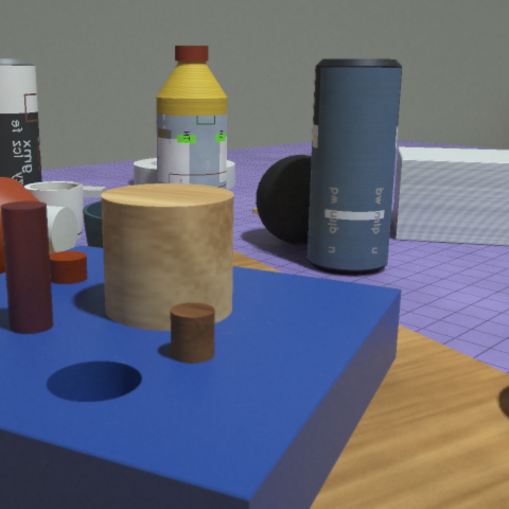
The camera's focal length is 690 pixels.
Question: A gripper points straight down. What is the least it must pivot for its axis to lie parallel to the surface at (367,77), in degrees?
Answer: roughly 0°

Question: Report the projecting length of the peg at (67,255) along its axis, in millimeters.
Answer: roughly 11 millimeters

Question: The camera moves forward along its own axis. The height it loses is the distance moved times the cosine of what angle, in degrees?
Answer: roughly 75°

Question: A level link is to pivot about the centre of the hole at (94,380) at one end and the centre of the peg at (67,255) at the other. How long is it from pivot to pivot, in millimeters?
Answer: roughly 111 millimeters

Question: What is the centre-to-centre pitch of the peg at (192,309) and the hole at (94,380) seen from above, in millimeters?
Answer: roughly 36 millimeters

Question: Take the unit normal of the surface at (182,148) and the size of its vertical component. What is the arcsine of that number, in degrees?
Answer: roughly 0°

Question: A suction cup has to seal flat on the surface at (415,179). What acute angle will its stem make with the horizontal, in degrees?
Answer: roughly 0°

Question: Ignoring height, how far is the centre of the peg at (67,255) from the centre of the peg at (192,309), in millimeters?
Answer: roughly 105 millimeters

